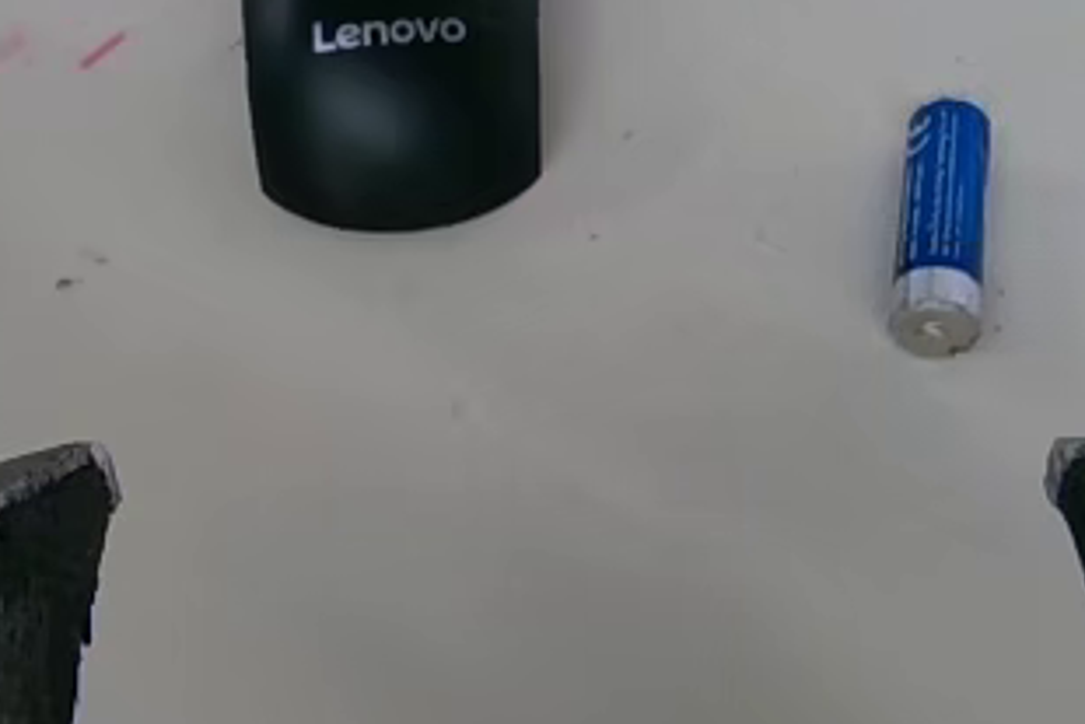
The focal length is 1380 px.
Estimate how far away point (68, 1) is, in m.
0.281
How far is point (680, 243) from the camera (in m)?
0.234
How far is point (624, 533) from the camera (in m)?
0.201
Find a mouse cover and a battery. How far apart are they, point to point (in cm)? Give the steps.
Mouse cover: at (397, 68), depth ≈ 23.2 cm
Battery: at (943, 222), depth ≈ 22.0 cm
Difference across the image ≈ 9.2 cm
Depth difference = 23.2 - 22.0 = 1.2 cm
Straight-line distance = √(difference across the image² + depth difference²) = √(9.2² + 1.2²) = 9.3 cm
